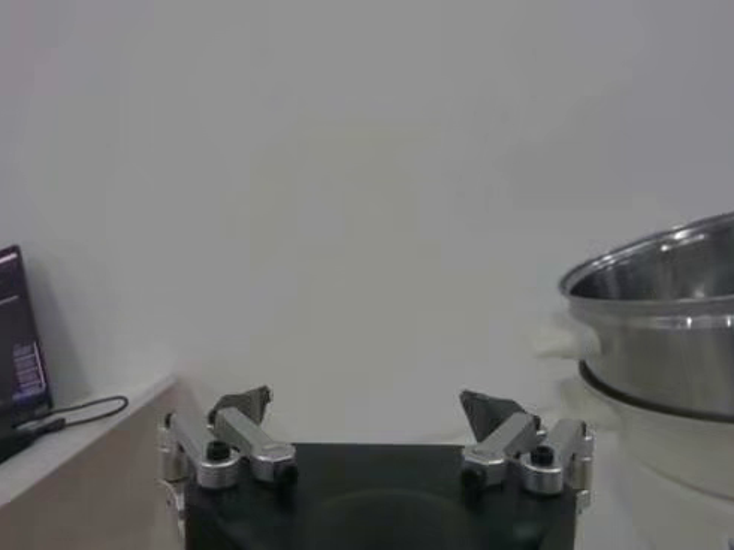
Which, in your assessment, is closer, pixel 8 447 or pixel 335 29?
pixel 8 447

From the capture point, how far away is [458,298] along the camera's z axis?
665 mm

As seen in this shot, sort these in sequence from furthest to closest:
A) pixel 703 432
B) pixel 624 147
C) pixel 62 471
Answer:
pixel 624 147 → pixel 62 471 → pixel 703 432

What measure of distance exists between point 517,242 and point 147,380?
0.564 metres

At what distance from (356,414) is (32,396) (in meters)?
0.473

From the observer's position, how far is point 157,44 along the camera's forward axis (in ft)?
2.203

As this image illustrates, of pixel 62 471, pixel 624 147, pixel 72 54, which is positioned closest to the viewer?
pixel 62 471

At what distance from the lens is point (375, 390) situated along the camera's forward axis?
693mm

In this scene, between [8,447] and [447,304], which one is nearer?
[8,447]

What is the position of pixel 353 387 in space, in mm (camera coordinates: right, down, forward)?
(-19, 159, 695)

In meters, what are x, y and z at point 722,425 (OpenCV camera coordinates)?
(0.210, 0.089, 0.295)

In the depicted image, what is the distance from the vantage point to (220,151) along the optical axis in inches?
26.55

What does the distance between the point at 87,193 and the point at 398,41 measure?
0.488 metres

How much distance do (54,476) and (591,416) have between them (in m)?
0.479

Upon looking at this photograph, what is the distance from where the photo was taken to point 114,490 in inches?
24.93

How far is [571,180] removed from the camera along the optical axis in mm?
634

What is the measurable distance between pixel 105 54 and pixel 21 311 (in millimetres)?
390

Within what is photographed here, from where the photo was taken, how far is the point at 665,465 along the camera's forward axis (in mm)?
347

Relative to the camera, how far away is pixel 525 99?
0.631m

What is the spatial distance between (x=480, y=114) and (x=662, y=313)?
0.406 m

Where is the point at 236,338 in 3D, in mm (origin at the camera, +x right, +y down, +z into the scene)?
(-187, 91, 700)

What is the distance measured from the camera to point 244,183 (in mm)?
675

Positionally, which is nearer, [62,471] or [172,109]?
[62,471]
